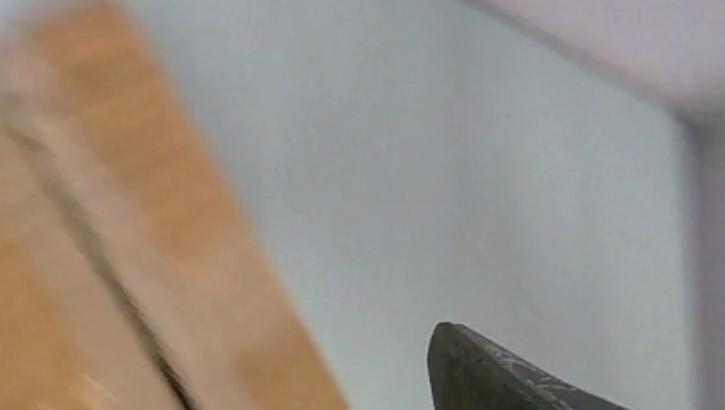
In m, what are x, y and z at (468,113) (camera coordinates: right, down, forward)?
(0.090, -0.081, 0.726)

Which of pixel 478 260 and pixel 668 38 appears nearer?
pixel 478 260

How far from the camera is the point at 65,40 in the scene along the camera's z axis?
0.278 metres

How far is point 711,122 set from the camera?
982 mm

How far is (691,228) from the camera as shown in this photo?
90.6cm

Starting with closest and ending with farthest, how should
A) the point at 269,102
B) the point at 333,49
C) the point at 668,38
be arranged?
the point at 269,102 < the point at 333,49 < the point at 668,38

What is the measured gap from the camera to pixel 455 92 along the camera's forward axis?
72.2 centimetres

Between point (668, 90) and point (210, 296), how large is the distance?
76.4 cm

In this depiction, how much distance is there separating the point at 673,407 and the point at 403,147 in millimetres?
396

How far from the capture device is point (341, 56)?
2.117 feet

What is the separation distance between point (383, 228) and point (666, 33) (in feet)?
1.267

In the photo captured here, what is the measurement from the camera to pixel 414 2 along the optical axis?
28.22 inches

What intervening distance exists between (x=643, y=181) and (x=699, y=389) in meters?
0.219

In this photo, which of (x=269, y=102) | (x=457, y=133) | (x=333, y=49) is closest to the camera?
(x=269, y=102)

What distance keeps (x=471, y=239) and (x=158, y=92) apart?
433 millimetres

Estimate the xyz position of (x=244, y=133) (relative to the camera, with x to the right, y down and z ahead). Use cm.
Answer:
(-8.9, -5.3, 56.7)

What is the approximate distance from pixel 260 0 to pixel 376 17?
11.7 centimetres

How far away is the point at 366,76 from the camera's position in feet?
2.157

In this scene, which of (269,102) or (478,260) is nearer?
(269,102)

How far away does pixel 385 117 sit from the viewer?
66.1 cm

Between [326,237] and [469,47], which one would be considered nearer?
[326,237]

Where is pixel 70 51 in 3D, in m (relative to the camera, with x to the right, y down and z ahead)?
(-0.109, -0.058, 0.278)

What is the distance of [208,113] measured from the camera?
55.1 cm
